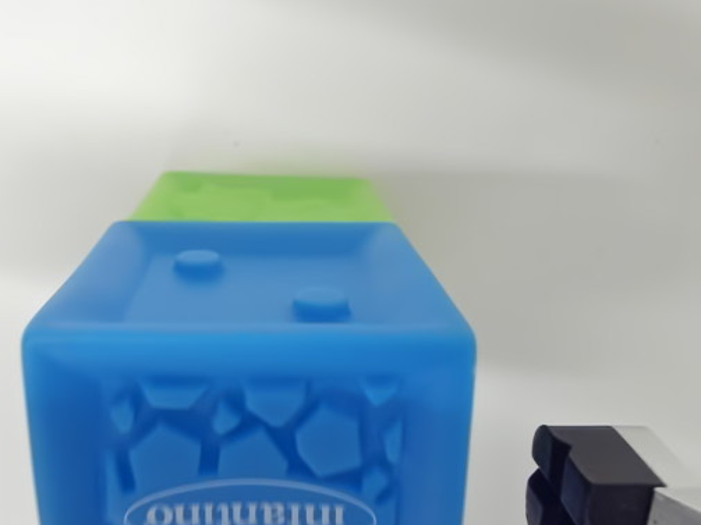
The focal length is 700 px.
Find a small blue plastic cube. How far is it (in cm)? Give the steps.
Location: (250, 390)
Endpoints: (28, 403), (471, 403)
Size in pixels = 471 - 28 = 443 px
Actual size ≈ 5.3 cm
Depth = focal length · actual size / size in pixels = 700 · 5.3 / 443 = 8.4 cm
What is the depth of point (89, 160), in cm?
18.2
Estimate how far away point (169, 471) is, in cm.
8.9
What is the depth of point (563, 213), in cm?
18.5
